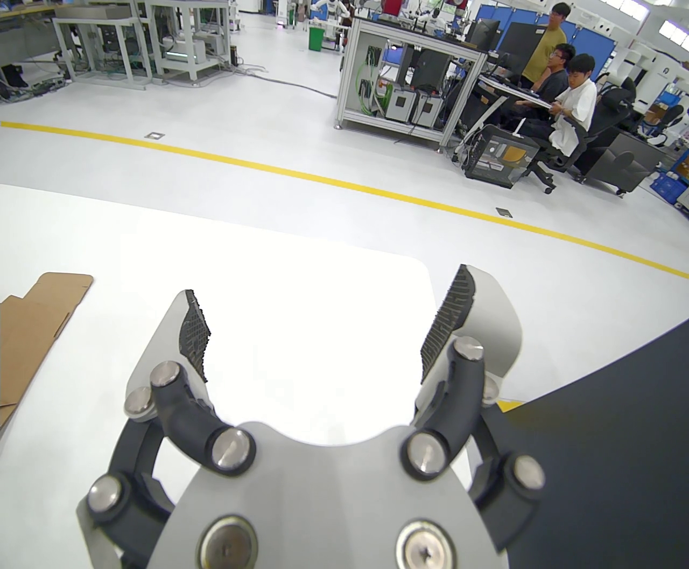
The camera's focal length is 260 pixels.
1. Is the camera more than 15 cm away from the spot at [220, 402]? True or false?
true
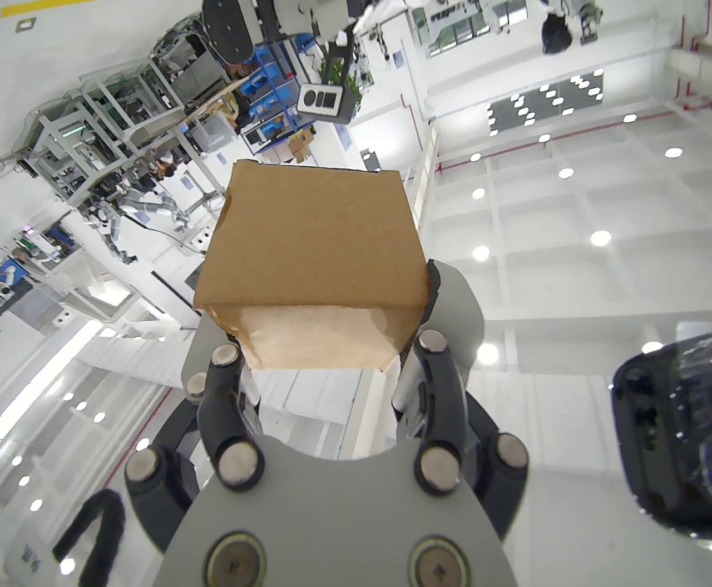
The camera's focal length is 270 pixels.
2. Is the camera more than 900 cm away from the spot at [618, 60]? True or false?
false
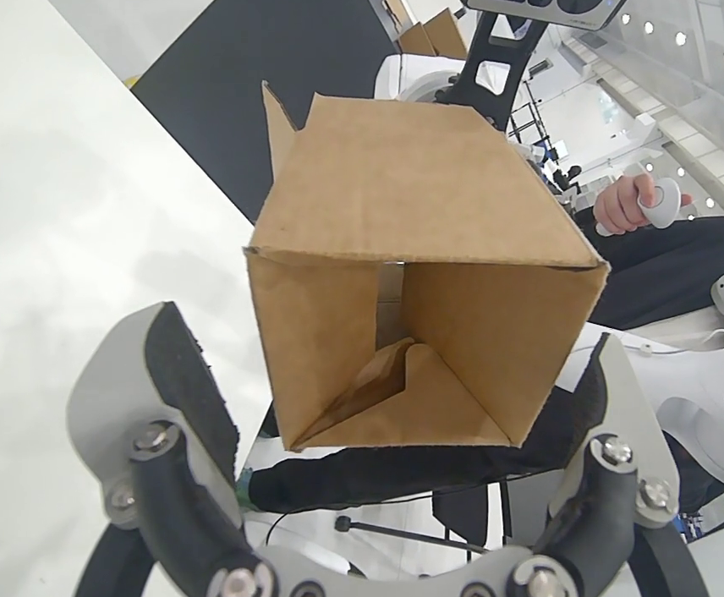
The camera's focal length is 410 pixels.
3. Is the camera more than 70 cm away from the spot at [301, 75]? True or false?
true
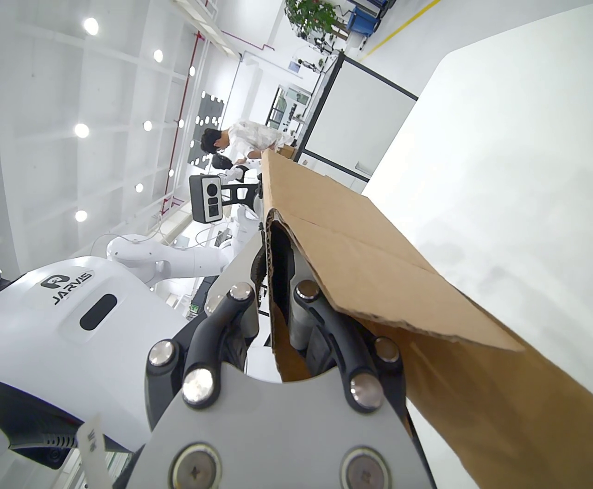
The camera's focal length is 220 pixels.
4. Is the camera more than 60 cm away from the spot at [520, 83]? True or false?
false
